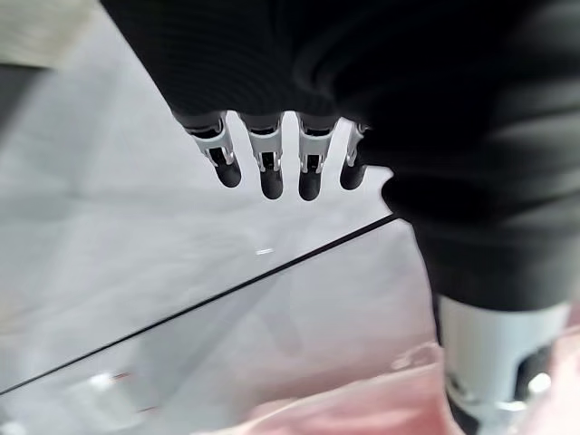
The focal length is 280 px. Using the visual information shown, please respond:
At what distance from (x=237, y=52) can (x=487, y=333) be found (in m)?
0.087

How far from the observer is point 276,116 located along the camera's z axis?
0.121 m

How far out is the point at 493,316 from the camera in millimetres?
63

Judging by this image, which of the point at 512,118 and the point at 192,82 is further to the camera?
the point at 192,82

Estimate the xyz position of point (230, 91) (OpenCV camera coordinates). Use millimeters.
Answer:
(-18, -40, 80)

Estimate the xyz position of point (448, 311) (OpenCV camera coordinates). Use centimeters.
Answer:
(3.9, 2.0, 7.2)

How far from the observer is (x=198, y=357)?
347 millimetres

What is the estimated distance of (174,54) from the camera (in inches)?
2.72

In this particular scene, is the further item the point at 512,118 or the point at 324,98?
the point at 324,98

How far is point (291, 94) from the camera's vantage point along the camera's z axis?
0.257 ft

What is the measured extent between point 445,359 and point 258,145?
4.99 inches

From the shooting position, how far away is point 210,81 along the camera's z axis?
0.077 meters

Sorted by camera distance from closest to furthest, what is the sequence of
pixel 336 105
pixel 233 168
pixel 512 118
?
1. pixel 512 118
2. pixel 336 105
3. pixel 233 168

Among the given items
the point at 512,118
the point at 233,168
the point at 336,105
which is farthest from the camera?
the point at 233,168

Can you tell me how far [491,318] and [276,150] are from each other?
130 mm

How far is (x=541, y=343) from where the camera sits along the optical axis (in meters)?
0.063

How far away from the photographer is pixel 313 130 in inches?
5.31

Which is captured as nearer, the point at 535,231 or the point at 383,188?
the point at 535,231

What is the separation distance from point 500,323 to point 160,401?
1.528 feet

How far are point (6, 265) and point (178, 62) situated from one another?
1.577ft

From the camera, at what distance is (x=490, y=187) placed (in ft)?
0.172

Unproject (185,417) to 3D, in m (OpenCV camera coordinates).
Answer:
(-0.156, 0.258, 0.400)
